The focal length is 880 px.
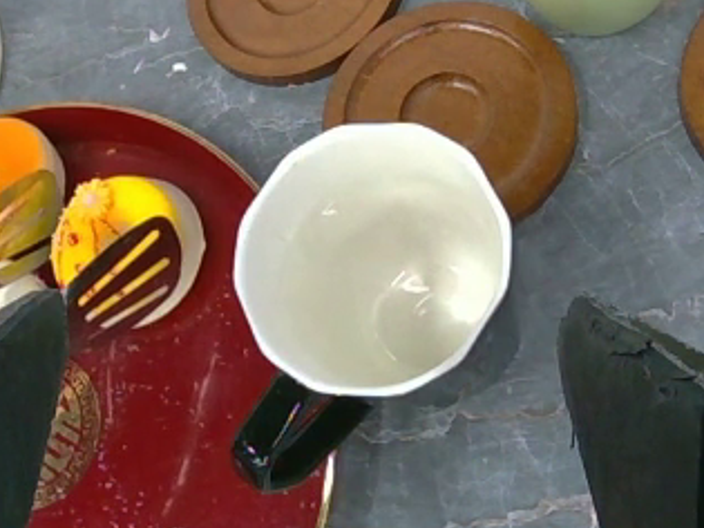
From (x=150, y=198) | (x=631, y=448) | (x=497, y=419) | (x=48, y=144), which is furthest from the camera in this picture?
(x=48, y=144)

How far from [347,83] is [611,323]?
10.95 inches

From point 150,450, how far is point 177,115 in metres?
0.159

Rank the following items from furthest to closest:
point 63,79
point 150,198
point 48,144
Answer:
1. point 63,79
2. point 48,144
3. point 150,198

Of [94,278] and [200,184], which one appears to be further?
[200,184]

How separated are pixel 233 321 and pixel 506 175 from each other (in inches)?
5.18

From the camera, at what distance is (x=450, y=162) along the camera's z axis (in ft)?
0.852

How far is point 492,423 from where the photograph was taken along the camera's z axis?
0.347 m

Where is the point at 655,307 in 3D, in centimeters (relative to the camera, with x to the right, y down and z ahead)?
(11.6, 1.6, 34.2)

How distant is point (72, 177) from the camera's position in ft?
1.378

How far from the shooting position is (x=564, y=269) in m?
0.354

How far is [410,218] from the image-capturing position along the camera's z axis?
303mm

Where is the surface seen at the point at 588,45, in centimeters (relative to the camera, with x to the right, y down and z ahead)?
(10.2, -9.4, 37.6)

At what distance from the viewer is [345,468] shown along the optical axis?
35.7 cm

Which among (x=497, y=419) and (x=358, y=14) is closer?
(x=497, y=419)

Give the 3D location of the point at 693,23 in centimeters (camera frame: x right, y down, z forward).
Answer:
(14.3, -10.1, 36.6)

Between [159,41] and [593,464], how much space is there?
0.359m

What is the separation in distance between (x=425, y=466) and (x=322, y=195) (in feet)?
0.417

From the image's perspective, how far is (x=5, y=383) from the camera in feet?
0.405

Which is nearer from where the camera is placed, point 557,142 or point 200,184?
point 557,142

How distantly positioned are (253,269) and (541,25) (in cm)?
19.3

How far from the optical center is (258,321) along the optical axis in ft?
0.859

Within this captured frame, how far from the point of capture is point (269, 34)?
0.411 meters
